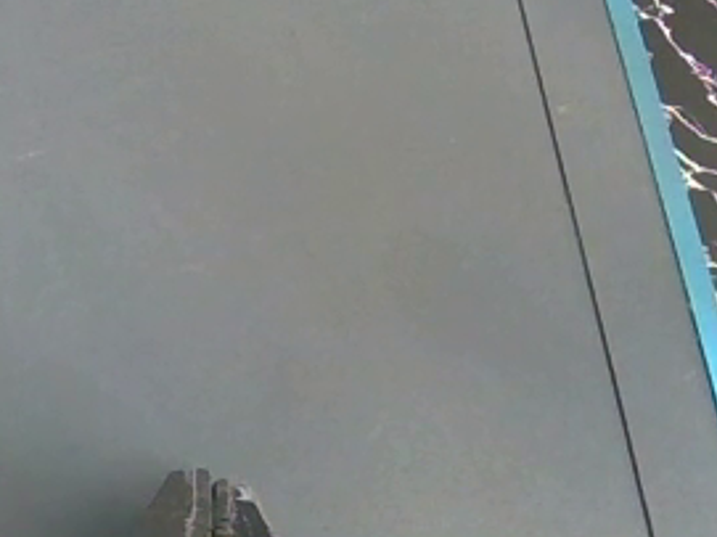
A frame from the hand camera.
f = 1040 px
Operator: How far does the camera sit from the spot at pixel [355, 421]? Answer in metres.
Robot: Somewhere near 0.163 m.
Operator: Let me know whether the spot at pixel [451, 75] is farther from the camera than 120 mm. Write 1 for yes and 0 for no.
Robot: 1
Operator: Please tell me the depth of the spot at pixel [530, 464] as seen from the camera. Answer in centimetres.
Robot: I'd say 16.4 cm.
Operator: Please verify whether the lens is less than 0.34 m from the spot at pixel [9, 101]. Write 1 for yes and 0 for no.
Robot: 1
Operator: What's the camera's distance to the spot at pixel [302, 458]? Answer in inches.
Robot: Around 6.3 in.
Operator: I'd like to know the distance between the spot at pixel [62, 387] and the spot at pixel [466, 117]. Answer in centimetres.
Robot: 8.5 cm or so.
